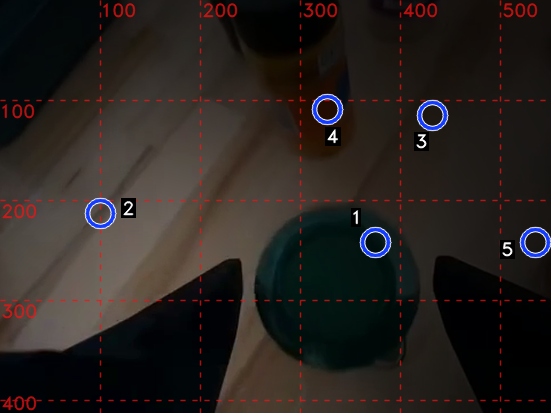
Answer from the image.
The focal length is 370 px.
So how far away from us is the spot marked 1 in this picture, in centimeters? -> 9.8
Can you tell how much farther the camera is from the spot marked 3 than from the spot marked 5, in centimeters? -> 4.0
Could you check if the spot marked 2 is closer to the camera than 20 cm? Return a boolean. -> false
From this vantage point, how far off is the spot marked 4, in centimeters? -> 19.1
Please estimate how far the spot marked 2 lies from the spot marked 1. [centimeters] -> 22.3
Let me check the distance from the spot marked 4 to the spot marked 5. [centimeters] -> 13.0
